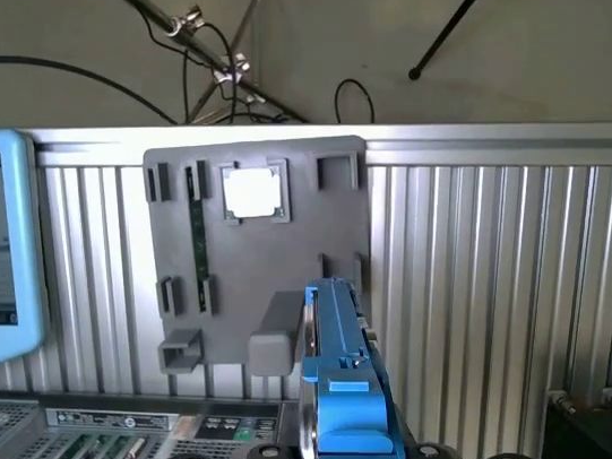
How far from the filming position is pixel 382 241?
0.422 metres

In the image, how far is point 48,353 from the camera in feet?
1.509

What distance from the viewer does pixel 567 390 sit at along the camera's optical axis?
16.91 inches

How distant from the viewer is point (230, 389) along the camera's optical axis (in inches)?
17.82

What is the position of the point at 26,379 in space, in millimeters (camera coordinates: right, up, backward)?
(-300, -161, -466)

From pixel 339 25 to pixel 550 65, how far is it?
560mm

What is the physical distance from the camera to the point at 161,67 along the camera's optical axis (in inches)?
48.80

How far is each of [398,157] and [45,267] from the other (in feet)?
1.199

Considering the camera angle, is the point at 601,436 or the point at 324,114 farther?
the point at 324,114

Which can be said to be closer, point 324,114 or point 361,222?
point 361,222

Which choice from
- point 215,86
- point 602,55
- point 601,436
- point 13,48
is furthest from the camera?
point 13,48

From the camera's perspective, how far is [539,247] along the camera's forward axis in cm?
41.6

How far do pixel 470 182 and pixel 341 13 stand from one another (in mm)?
944

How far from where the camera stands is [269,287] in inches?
16.91

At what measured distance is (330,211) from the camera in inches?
16.35

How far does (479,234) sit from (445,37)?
730 mm

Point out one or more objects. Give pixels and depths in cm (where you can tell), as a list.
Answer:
- ribbed bench [485,286]: 42.1 cm
- disk [342,364]

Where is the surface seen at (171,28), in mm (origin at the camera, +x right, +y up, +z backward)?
(-170, 254, -568)
